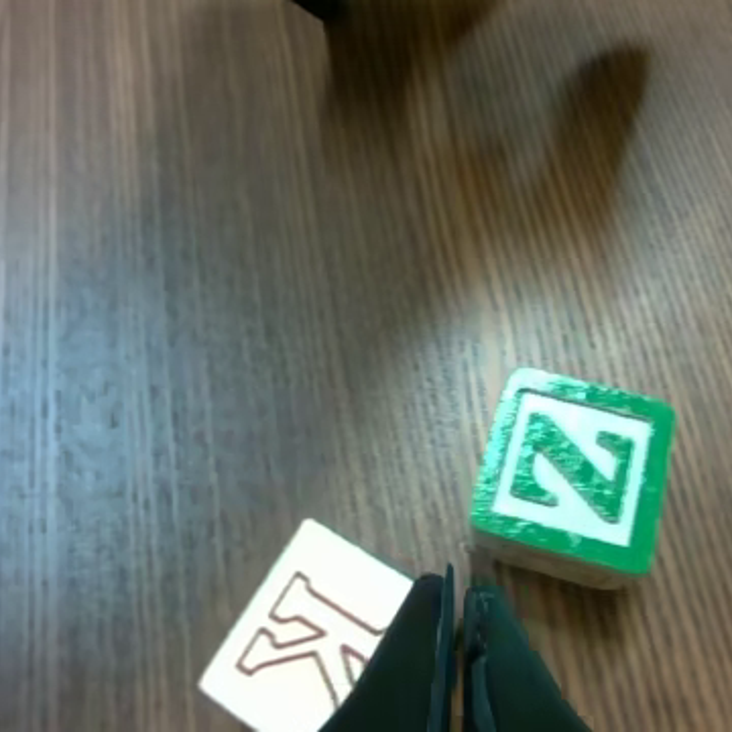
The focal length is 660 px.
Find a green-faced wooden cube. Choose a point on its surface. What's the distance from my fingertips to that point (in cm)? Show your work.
Where the fingertips would meet: pixel (456, 606), depth: about 9.5 cm
Green-faced wooden cube: pixel (570, 489), depth: about 10.9 cm
Ahead = object depth - fingertip depth = 10.9 - 9.5 = 1.4 cm
Right of the fingertips: about 1.9 cm
Down from the fingertips: about -1.4 cm
Straight-line distance = sqrt(ahead^2 + right^2 + down^2) = sqrt(1.4^2 + 1.9^2 + (-1.4)^2) = 2.7 cm
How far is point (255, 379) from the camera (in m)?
0.153
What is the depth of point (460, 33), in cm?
19.4
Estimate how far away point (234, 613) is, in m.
0.132
